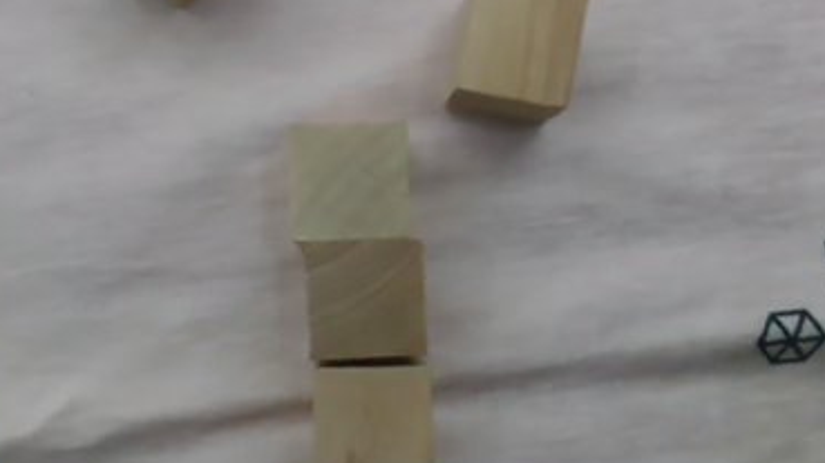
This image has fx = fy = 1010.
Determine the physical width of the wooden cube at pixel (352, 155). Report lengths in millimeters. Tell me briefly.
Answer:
Looks like 29 millimetres.
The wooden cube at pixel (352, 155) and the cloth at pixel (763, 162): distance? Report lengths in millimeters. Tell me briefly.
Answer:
Roughly 118 millimetres in a straight line.
